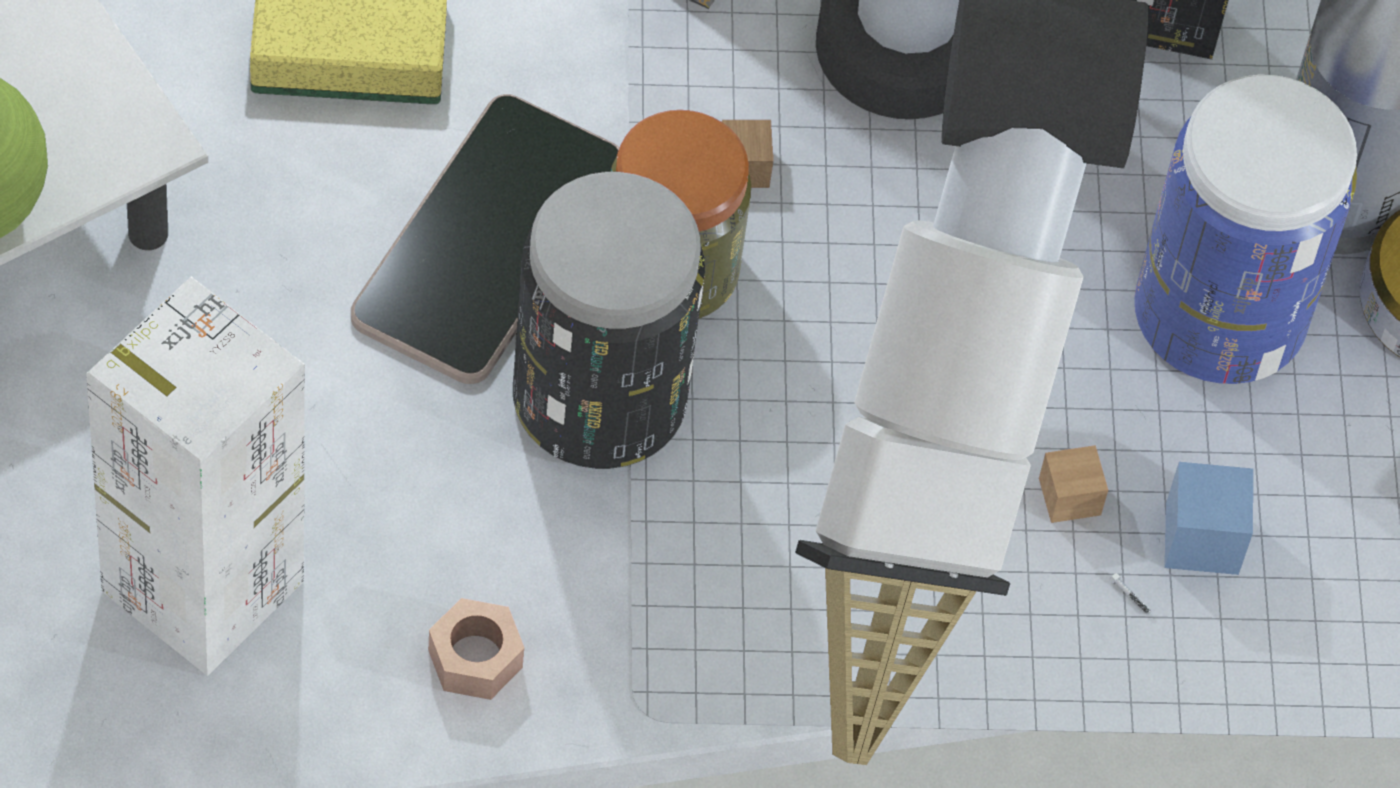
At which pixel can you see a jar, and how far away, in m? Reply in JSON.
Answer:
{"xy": [1246, 229], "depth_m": 2.284}

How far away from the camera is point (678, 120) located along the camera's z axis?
234.0 centimetres

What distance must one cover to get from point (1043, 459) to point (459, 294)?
28.9cm

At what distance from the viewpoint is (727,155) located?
91.80 inches

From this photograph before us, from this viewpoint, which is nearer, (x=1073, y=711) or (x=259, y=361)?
(x=259, y=361)

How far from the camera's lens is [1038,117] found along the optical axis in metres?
1.933

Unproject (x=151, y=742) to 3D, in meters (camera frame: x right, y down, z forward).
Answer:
(-0.249, 0.158, 2.264)

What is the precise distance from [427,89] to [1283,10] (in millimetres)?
436

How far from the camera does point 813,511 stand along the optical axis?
2.348 meters

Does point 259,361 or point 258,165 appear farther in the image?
point 258,165

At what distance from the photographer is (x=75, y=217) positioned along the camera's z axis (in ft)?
7.536

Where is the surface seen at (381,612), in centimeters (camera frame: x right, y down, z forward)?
(-14.7, 10.1, 230.5)

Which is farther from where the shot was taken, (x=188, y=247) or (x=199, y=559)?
(x=188, y=247)

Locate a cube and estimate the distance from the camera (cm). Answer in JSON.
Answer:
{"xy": [1073, 484], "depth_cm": 233.7}

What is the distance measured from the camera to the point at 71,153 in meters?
2.315

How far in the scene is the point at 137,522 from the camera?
2.209 meters

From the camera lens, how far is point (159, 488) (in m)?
2.164

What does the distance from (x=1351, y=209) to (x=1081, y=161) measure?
1.582ft

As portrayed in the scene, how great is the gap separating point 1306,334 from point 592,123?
363mm
